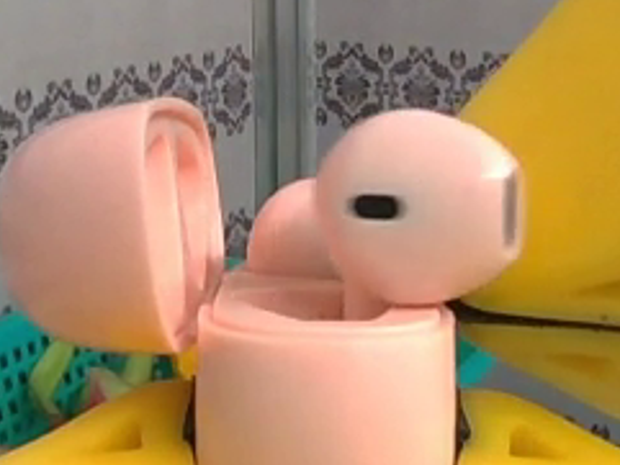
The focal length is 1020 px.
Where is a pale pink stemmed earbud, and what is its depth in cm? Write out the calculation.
Pixel: (418, 204)
Opposite edges: (317, 206), (523, 206)
Size in the image = 523 - 317 = 206 px
Physical size: about 1.6 cm
Distance = focal length * physical size / size in the image = 1020 * 1.6 / 206 = 7.9 cm
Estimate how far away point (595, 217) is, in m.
0.081
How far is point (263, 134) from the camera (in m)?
0.824
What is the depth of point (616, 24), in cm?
8.5
